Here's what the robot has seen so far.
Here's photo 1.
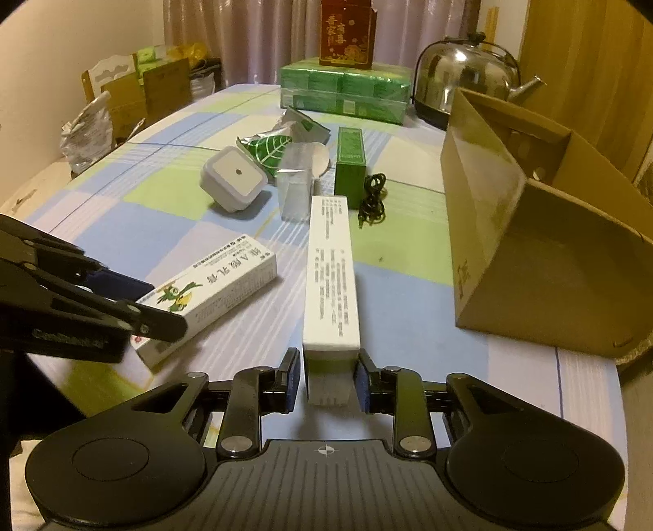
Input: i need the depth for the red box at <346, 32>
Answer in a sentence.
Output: The red box at <346, 32> sits about 46.4 centimeters away.
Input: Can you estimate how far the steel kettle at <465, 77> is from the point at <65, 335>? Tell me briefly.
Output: approx 71.2 centimeters
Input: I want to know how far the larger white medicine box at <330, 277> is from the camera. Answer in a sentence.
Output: The camera is 13.7 centimeters from the larger white medicine box at <330, 277>.
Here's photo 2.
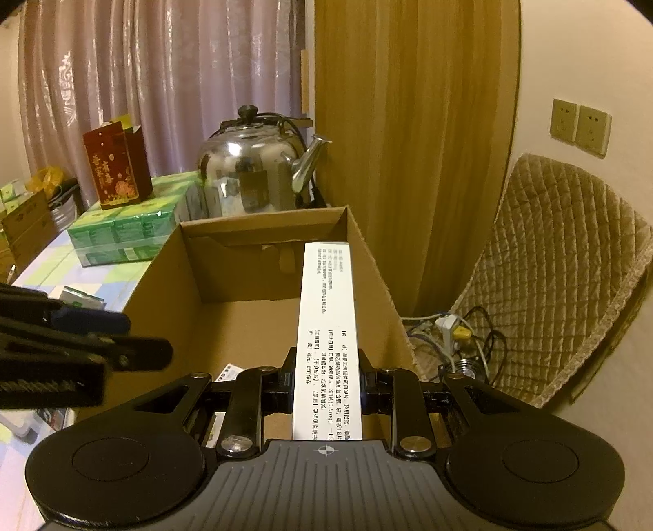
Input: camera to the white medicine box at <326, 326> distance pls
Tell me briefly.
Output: Roughly 11.6 centimeters from the viewpoint.
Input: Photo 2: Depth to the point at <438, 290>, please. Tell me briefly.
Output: 91.2 centimeters or so.
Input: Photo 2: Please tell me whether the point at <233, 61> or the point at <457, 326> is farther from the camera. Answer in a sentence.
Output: The point at <233, 61> is further away.
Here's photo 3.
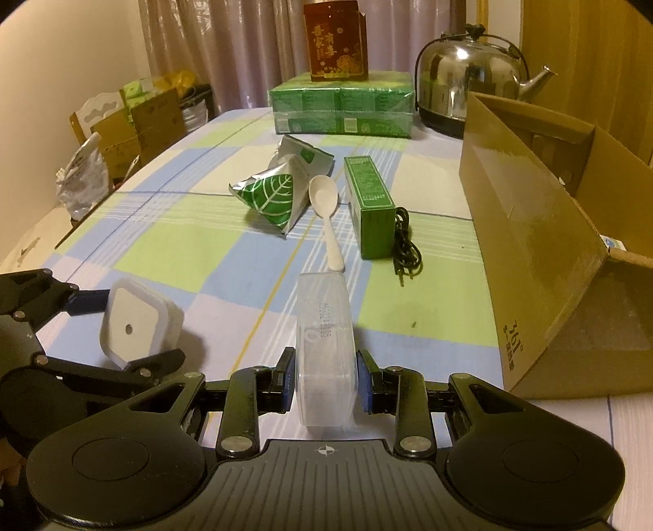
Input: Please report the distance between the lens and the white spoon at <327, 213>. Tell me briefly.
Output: Roughly 34.1 centimeters from the viewpoint.
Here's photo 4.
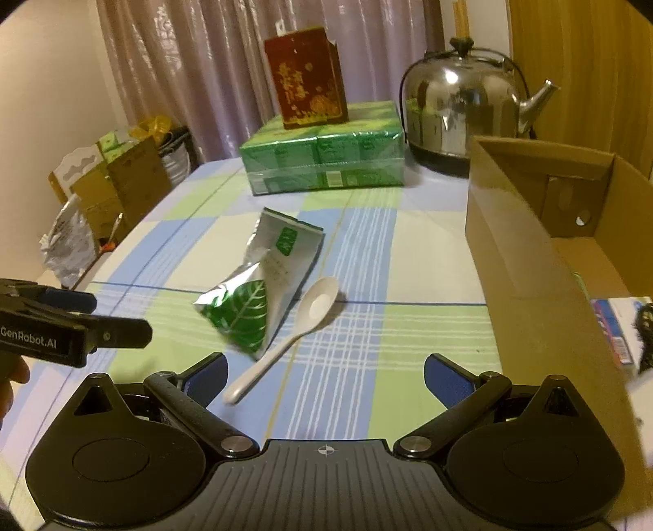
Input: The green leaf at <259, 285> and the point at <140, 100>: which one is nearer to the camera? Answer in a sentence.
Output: Pretty sure it's the green leaf at <259, 285>.
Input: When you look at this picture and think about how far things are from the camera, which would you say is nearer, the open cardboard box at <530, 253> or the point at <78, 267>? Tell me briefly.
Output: Looks like the open cardboard box at <530, 253>.
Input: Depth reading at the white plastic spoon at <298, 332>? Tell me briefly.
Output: 28.6 centimeters or so.
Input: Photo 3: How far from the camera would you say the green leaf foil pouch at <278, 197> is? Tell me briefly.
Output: About 32.2 centimeters.
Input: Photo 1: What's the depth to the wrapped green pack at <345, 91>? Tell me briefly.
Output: Looks like 51.7 centimeters.
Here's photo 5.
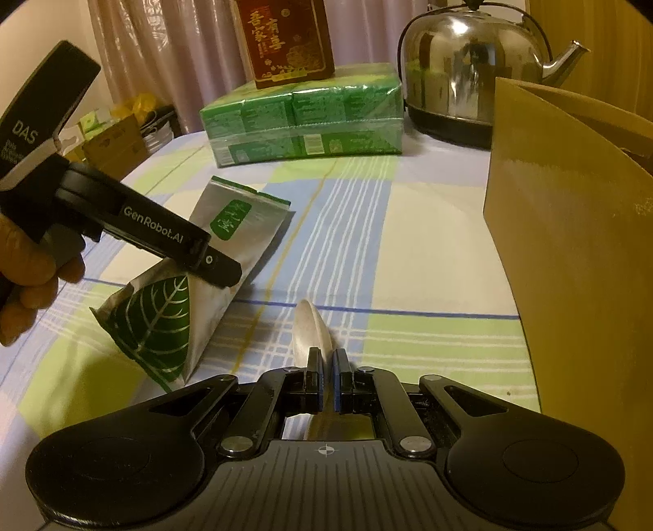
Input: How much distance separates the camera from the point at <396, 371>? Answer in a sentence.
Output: I'd estimate 16.4 centimeters.
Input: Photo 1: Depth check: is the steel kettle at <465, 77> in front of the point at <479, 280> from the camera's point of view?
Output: nope
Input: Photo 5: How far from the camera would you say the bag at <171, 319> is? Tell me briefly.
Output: Maybe 17.4 centimeters.
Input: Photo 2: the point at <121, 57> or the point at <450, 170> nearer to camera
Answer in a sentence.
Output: I'd say the point at <450, 170>.
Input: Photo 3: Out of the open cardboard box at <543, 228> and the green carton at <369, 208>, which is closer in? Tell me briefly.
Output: The open cardboard box, it seems.
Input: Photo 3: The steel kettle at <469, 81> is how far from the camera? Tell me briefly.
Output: 43.8 centimeters from the camera.
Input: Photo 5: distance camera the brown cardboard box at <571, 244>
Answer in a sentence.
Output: I'd say 10.4 centimeters.
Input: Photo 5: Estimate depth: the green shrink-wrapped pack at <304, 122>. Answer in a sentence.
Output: It's 34.0 centimeters away.
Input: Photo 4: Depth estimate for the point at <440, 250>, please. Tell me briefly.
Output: Depth: 33.8 centimeters.
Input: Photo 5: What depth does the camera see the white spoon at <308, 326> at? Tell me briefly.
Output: Around 15.6 centimeters.
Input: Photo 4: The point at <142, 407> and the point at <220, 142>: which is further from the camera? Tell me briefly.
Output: The point at <220, 142>, I'd say.
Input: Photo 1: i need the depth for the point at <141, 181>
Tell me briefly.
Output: About 36.4 centimeters from the camera.
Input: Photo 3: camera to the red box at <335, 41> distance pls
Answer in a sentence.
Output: I'd estimate 43.3 centimeters.
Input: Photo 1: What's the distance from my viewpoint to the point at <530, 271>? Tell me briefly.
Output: Approximately 16.8 centimeters.
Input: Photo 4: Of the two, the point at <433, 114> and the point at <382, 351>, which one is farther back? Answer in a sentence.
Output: The point at <433, 114> is farther.
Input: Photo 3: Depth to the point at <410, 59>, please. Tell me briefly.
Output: 113.8 centimeters, roughly.
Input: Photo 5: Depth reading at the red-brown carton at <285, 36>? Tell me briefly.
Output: Depth: 30.2 centimeters.
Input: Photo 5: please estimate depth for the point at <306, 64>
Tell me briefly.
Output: 33.2 centimeters or so.
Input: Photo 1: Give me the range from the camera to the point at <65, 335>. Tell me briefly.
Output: 8.8 centimeters.
